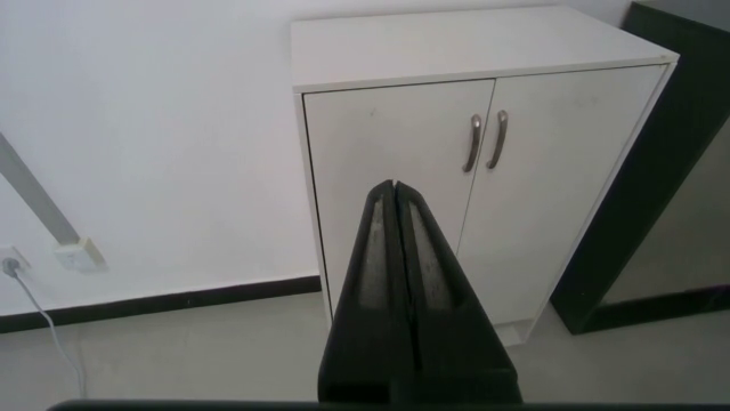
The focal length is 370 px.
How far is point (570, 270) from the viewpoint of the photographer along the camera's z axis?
100.1 centimetres

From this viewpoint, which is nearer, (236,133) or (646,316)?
(236,133)

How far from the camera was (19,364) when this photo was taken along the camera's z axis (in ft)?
3.32

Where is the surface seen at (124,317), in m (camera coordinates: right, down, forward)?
(-0.705, 0.315, 1.101)

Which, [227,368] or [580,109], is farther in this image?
[227,368]

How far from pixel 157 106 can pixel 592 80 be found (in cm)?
74.4

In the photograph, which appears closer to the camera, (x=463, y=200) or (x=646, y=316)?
(x=463, y=200)

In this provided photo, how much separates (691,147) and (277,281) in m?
1.00

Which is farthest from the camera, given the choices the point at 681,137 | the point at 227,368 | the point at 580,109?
the point at 227,368

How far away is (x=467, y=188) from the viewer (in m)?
0.60

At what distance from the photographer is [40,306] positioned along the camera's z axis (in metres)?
1.02

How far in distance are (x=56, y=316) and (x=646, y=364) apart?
1.65m

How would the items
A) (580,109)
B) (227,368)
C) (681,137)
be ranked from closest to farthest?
(580,109) → (681,137) → (227,368)

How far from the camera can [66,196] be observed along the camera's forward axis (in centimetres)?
81.6

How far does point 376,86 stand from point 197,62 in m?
0.41

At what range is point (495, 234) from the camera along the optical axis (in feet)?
2.27

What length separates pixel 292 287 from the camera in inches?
44.72

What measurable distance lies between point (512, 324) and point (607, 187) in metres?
0.53

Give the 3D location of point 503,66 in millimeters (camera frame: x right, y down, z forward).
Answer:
(181, -187, 479)

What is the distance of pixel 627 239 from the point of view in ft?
2.66

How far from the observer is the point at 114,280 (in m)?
1.01

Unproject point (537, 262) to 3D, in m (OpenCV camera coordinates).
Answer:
(0.365, 0.106, 0.779)

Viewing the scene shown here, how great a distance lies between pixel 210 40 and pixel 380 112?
15.28 inches
